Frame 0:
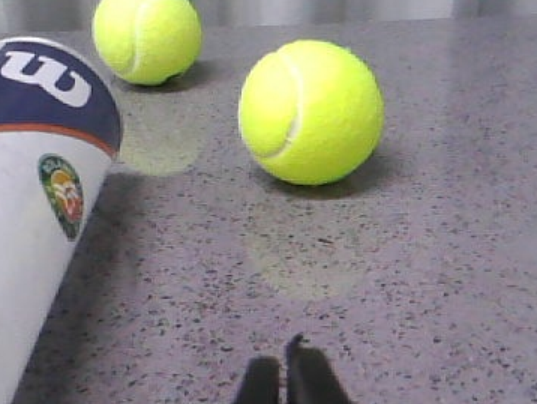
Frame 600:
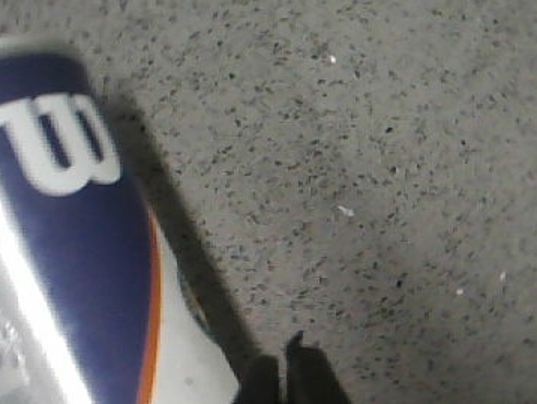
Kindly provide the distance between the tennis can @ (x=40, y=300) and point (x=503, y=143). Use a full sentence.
The straight-line distance between the tennis can @ (x=40, y=300) and point (x=503, y=143) is 18.8 cm.
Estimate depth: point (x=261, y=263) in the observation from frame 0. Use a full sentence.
From where the picture was taken, point (x=261, y=263) in the observation from frame 0 is about 28.6 cm away.
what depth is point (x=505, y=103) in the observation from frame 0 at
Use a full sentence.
Point (x=505, y=103) in the observation from frame 0 is at a depth of 43.5 cm.
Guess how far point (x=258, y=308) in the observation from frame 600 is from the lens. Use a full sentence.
Relative to the camera, point (x=258, y=308) in the observation from frame 600 sits at a depth of 27.6 cm.
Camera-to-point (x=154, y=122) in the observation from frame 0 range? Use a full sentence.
From where the picture was taken, point (x=154, y=122) in the observation from frame 0 is about 42.3 cm away.
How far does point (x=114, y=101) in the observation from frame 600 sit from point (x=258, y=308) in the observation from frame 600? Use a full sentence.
As the crow flies, point (x=258, y=308) in the observation from frame 600 to point (x=114, y=101) in the observation from frame 600 is 9.7 cm.
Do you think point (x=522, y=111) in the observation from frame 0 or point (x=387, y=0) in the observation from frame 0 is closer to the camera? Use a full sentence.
Comparing point (x=522, y=111) in the observation from frame 0 with point (x=387, y=0) in the observation from frame 0, the nearer to the camera is point (x=522, y=111) in the observation from frame 0.
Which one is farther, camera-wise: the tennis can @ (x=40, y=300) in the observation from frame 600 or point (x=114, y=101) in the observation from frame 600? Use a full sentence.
In terms of distance to the camera, between the tennis can @ (x=40, y=300) in the observation from frame 600 and point (x=114, y=101) in the observation from frame 600 the larger belongs to point (x=114, y=101) in the observation from frame 600.
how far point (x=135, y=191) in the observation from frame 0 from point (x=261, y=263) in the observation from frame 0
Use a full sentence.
distance from point (x=135, y=191) in the observation from frame 0 to point (x=261, y=263) in the observation from frame 0 is roughly 8.8 cm
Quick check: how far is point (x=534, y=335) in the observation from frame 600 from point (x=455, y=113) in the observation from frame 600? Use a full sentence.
The actual distance between point (x=534, y=335) in the observation from frame 600 and point (x=455, y=113) in the observation from frame 600 is close to 9.0 cm.
